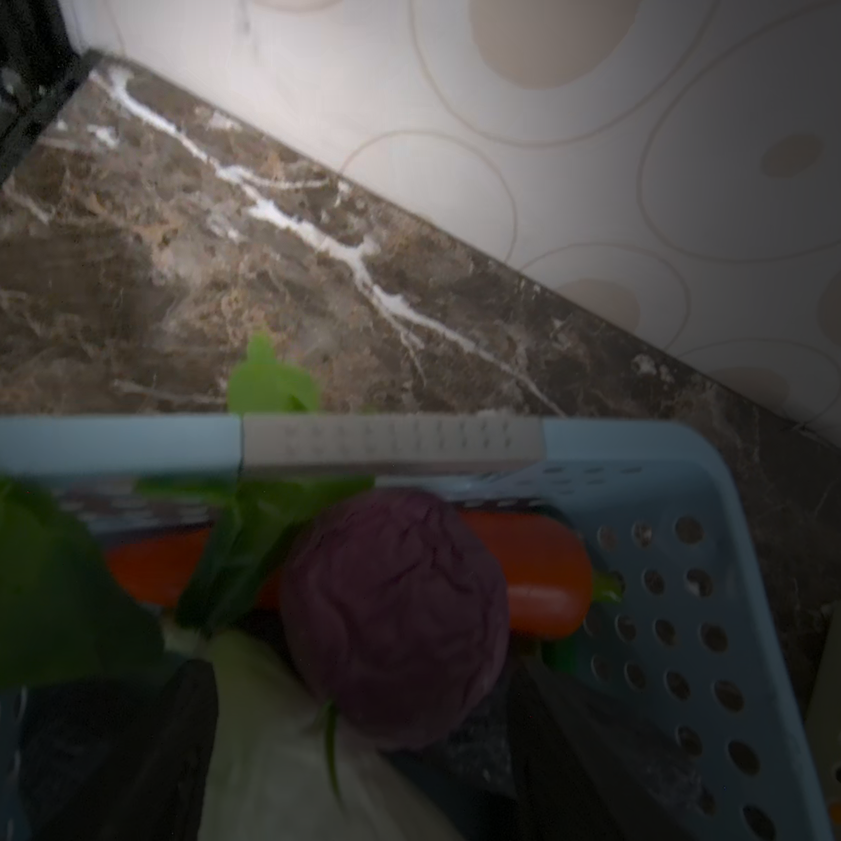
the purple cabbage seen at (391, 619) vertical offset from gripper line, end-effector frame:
up: 0.2 inches
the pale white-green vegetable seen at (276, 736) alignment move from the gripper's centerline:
left: 0.7 inches; down: 0.8 inches
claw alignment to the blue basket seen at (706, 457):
right: 4.2 inches; up: 0.6 inches
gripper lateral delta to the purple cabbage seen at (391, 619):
right: 0.3 inches
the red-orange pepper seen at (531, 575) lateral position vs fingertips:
right: 2.3 inches
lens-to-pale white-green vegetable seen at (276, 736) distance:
4.2 inches
